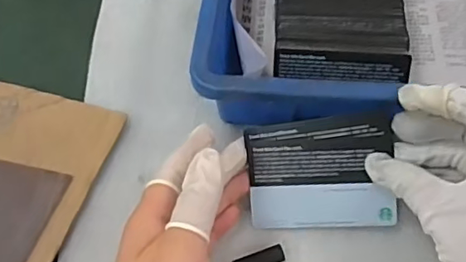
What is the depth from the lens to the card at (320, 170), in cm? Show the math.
Opposite edges: (245, 151), (393, 151)
Actual span across the line of sight ≈ 8.8 cm
Span in pixels = 393 − 245 = 148 px
Focal length ≈ 550 px
Depth = focal length × actual span / span in pixels = 550 × 8.8 / 148 = 32.7 cm
